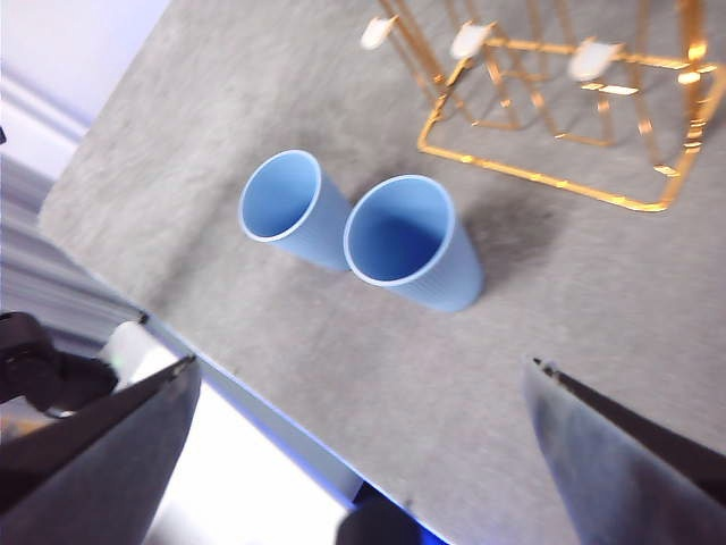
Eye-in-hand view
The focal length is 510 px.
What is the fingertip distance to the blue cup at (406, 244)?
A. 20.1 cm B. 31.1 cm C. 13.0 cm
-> B
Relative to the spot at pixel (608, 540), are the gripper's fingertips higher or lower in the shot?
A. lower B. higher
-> B
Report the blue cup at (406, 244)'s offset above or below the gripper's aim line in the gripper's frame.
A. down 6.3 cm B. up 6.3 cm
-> A
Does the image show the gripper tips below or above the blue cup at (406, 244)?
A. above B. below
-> B
